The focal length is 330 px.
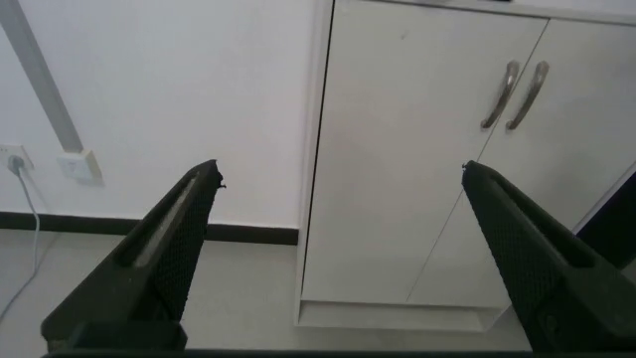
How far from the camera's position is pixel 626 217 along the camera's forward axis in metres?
0.577

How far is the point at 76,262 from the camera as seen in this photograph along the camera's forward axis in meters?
0.769

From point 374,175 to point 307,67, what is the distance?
262 millimetres

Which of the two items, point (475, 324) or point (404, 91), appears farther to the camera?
point (475, 324)

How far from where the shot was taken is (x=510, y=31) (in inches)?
12.90

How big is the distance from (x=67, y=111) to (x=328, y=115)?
0.566 metres

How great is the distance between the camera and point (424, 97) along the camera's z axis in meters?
0.368

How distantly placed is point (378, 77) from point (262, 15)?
293mm

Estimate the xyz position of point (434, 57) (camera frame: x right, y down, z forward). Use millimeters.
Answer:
(124, -132, 339)

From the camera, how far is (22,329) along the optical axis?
25.86 inches

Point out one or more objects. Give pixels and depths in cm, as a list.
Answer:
- cabinet (417, 179): 44.4 cm

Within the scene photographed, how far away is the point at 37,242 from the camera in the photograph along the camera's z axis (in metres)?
0.792

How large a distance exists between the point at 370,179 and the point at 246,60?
1.058ft

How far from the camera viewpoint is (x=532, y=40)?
335mm

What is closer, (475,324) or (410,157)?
(410,157)

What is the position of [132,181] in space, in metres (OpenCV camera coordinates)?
(-0.421, -0.001, 0.733)

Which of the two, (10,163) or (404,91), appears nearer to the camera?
(404,91)

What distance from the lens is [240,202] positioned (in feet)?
2.558
